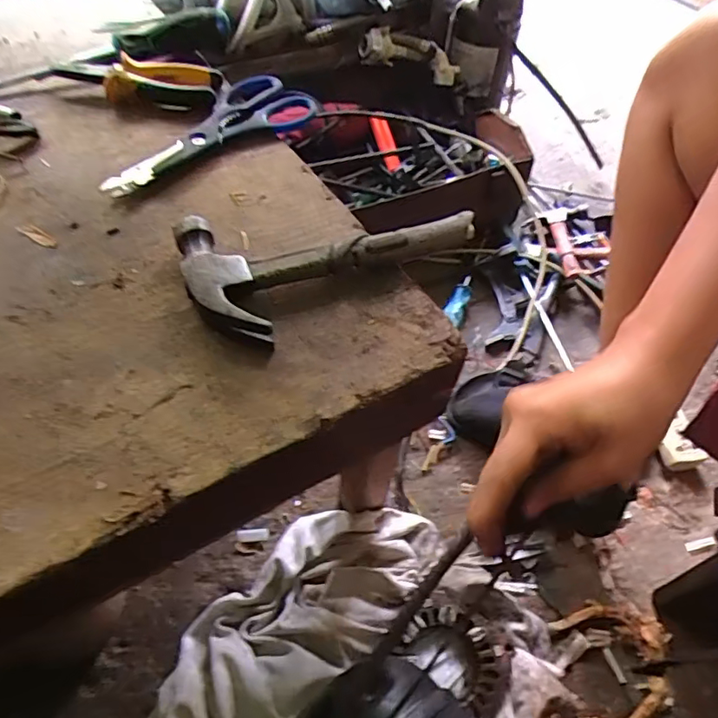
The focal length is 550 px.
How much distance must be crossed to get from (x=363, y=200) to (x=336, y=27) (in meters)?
0.267

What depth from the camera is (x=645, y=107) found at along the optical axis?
42.7 cm

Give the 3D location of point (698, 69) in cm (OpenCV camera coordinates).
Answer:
(24.8, -21.2, 40.4)

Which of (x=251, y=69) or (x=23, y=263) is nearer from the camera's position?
(x=23, y=263)

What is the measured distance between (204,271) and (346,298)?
9.3cm

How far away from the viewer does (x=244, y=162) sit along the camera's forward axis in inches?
17.61

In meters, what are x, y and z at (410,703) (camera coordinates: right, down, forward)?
(0.036, 0.240, 0.385)

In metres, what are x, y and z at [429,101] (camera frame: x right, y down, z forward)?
(0.118, -0.430, 0.919)

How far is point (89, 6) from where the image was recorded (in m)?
0.619

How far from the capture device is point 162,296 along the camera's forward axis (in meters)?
0.362

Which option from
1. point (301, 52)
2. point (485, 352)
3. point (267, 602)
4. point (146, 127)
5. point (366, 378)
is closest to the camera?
point (366, 378)

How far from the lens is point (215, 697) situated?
0.483 m

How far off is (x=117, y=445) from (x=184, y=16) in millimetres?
435

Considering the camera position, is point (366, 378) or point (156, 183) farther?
point (156, 183)

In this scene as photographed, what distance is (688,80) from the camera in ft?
1.337

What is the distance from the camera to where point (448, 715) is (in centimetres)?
38.4

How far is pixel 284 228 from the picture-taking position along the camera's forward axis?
1.340ft

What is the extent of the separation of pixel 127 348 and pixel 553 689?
0.473 metres

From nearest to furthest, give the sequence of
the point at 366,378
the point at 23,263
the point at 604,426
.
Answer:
the point at 604,426
the point at 366,378
the point at 23,263

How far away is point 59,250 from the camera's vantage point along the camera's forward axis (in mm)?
380

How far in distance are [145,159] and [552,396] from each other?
350 millimetres

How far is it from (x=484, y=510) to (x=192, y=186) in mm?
320

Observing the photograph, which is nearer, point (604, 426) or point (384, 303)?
point (604, 426)
